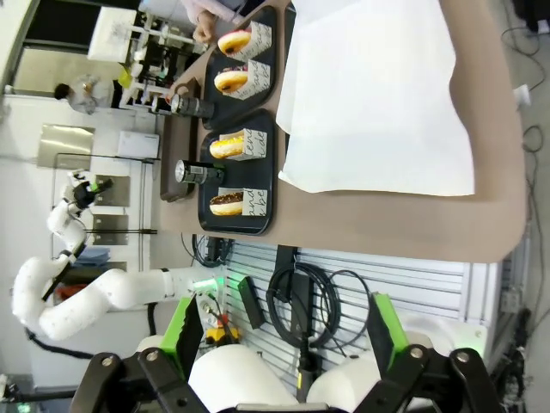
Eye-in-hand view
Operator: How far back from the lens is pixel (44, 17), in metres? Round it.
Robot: 2.37 metres.
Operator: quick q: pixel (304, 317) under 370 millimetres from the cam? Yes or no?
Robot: No.
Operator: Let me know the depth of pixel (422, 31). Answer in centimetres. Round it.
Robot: 32 centimetres.
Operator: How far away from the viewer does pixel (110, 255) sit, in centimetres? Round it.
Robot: 392 centimetres.
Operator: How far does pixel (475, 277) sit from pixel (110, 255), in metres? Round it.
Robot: 4.41 metres.
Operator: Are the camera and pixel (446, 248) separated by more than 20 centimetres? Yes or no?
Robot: Yes.
